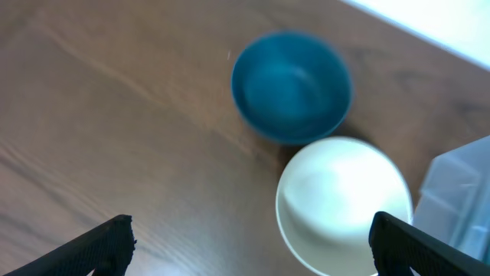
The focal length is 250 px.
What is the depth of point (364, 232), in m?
0.34
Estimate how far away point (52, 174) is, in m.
0.36
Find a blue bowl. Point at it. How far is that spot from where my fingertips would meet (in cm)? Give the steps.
Where the fingertips would meet: pixel (244, 226), depth ≈ 9.5 cm
Blue bowl: pixel (292, 87), depth ≈ 40.9 cm
Ahead = object depth − fingertip depth = 40.9 − 9.5 = 31.4 cm
Right of the fingertips ≈ 7.5 cm
Down from the fingertips ≈ -11.7 cm
Distance = √(ahead² + right² + down²) = √(31.4² + 7.5² + (-11.7)²) = 34.3 cm
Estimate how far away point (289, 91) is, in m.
0.41
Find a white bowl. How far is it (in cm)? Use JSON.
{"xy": [342, 184], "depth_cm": 37.0}
